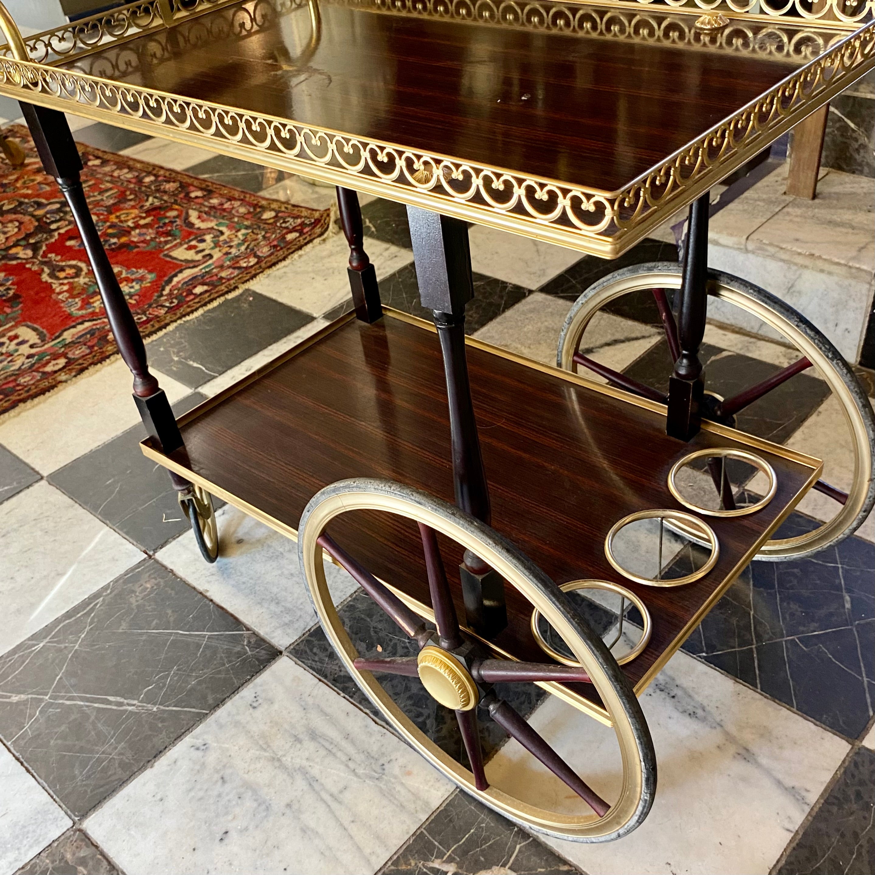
grip width for the circular brass ring cutout at pixel <610, 589> (m): 0.094
the large spoked wheel at pixel <474, 663> max extent (m): 0.350
more distant of the large spoked wheel at pixel <474, 663> / the wooden lower shelf at pixel <526, 464>: wooden lower shelf
